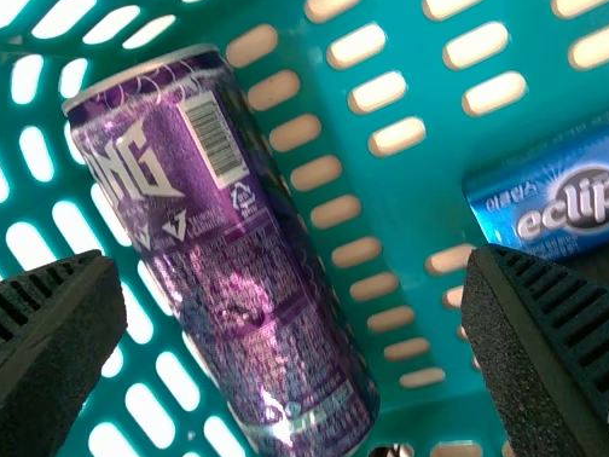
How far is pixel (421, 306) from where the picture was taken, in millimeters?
Estimated at 202 mm.
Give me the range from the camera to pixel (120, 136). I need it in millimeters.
137 mm or so.
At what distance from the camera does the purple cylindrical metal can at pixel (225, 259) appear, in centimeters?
Estimated at 14.8 cm.
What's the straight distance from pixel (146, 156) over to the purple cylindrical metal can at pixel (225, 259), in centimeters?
Close to 3.8 cm.
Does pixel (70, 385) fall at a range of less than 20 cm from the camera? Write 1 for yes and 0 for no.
1
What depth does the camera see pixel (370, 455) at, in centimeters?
Somewhere near 21.5 cm.
